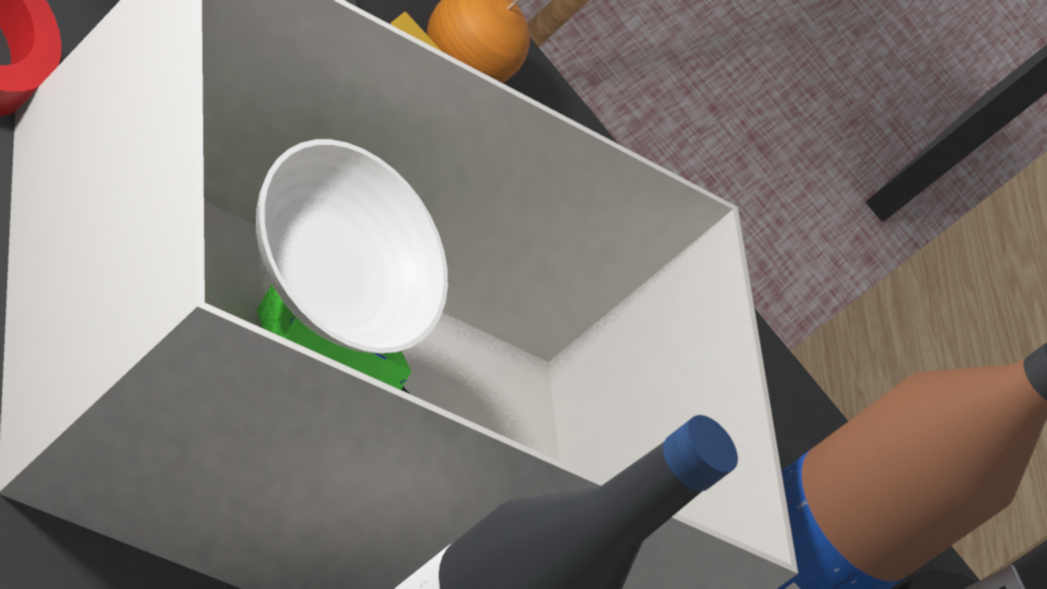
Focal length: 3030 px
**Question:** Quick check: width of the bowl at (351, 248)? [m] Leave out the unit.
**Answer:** 0.12

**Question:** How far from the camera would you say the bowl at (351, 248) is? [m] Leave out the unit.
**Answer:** 1.64

